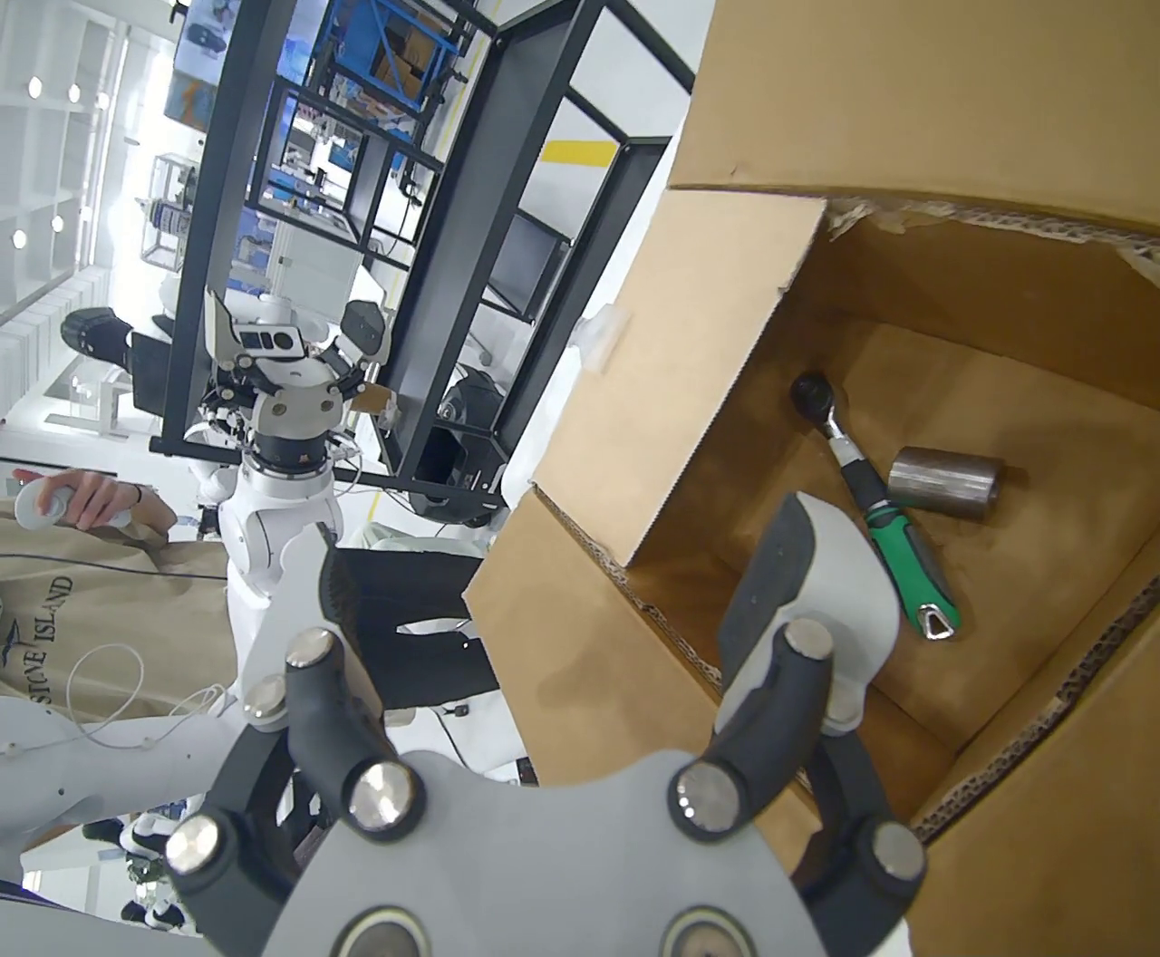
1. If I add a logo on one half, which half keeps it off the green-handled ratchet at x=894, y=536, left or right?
left
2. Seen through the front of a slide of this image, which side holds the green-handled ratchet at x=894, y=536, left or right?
right
